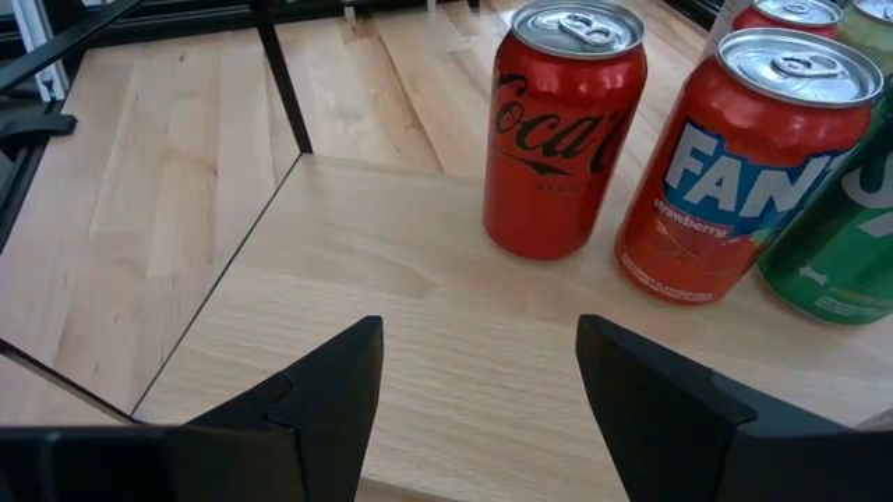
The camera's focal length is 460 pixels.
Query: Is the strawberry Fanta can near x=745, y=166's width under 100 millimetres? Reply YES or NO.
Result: YES
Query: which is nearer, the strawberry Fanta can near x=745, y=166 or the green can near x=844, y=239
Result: The strawberry Fanta can
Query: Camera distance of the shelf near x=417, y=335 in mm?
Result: ~232 millimetres
